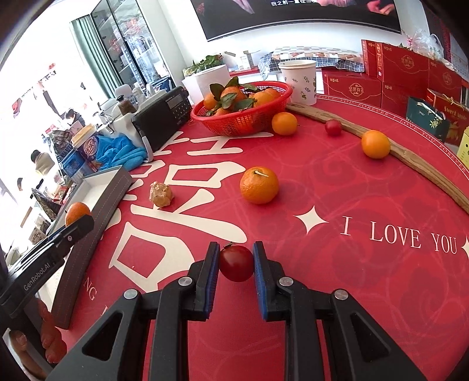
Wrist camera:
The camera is 0.130 meters above the work surface.
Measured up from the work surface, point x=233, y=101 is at 0.057 meters.
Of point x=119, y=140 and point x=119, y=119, point x=119, y=119 is higher.
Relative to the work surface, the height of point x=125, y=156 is 0.029 meters.
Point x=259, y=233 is 0.000 meters above the work surface.
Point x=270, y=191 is 0.018 meters above the work surface.
